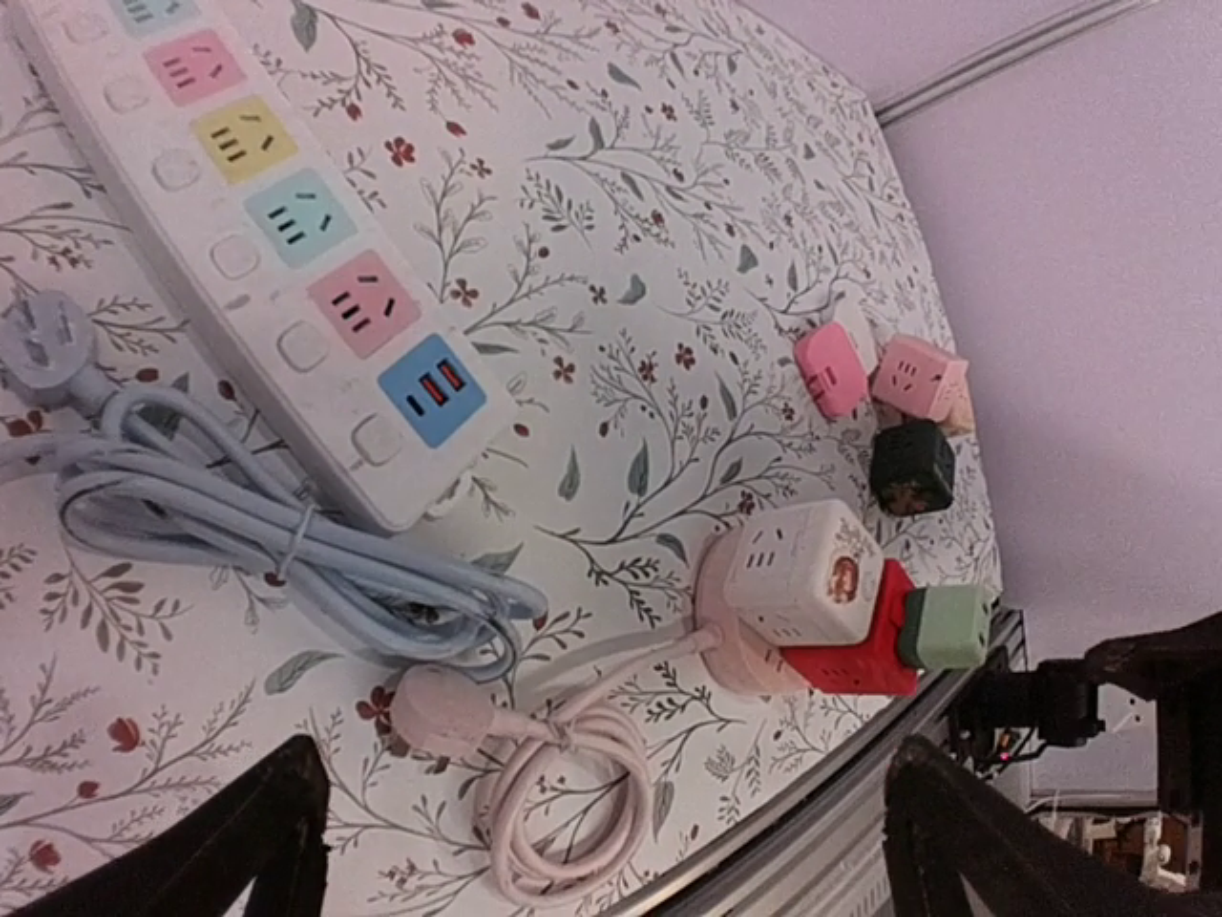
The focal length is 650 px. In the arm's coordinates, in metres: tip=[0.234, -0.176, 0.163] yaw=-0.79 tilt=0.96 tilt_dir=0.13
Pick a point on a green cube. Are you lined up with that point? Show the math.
Green cube: pixel (946, 623)
Spot straight below the gripper: (316, 685)
Error right in the image ≈ 0.262 m
Error up in the image ≈ 0.020 m
Image right, in the arm's axes = (cos(yaw), sin(yaw)) = (cos(-0.79), sin(-0.79)) = (0.704, -0.710)
Image up, in the arm's axes = (-sin(yaw), cos(yaw)) = (0.710, 0.704)
Move = error right * image right + error up * image up = 0.262 * (0.704, -0.710) + 0.020 * (0.710, 0.704) = (0.199, -0.172) m
New position = tip + move = (0.234, -0.176) + (0.199, -0.172) = (0.433, -0.348) m
Distance to move = sqrt(0.199^2 + (-0.172)^2) = 0.263 m
Lined up (within 0.02 m)? 0.263 >= 0.02, so no
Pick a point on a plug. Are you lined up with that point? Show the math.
Plug: pixel (443, 713)
Spot straight below the gripper: (316, 685)
Error right in the image ≈ 0.036 m
Error up in the image ≈ -0.006 m
Image right, in the arm's axes = (cos(yaw), sin(yaw)) = (cos(-0.79), sin(-0.79)) = (0.704, -0.710)
Image up, in the arm's axes = (-sin(yaw), cos(yaw)) = (0.710, 0.704)
Move = error right * image right + error up * image up = 0.036 * (0.704, -0.710) + (-0.006) * (0.710, 0.704) = (0.021, -0.030) m
New position = tip + move = (0.234, -0.176) + (0.021, -0.030) = (0.255, -0.206) m
Distance to move = sqrt(0.021^2 + (-0.030)^2) = 0.037 m
Lined up (within 0.02 m)? 0.037 >= 0.02, so no
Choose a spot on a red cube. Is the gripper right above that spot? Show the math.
Red cube: pixel (850, 660)
Spot straight below the gripper: (316, 685)
Error right in the image ≈ 0.239 m
Error up in the image ≈ 0.005 m
Image right, in the arm's axes = (cos(yaw), sin(yaw)) = (cos(-0.79), sin(-0.79)) = (0.704, -0.710)
Image up, in the arm's axes = (-sin(yaw), cos(yaw)) = (0.710, 0.704)
Move = error right * image right + error up * image up = 0.239 * (0.704, -0.710) + 0.005 * (0.710, 0.704) = (0.172, -0.166) m
New position = tip + move = (0.234, -0.176) + (0.172, -0.166) = (0.406, -0.342) m
Distance to move = sqrt(0.172^2 + (-0.166)^2) = 0.239 m
Lined up (within 0.02 m)? 0.239 >= 0.02, so no
